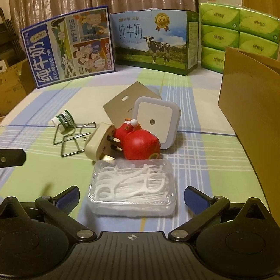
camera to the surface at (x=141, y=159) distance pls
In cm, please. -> 17.6 cm.
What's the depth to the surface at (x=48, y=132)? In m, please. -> 0.270 m.
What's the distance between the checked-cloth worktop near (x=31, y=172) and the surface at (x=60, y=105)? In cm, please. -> 19.6 cm.
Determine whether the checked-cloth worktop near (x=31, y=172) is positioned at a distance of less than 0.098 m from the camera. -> No.
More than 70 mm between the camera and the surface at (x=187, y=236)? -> No.
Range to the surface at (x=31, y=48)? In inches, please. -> 13.8 in.
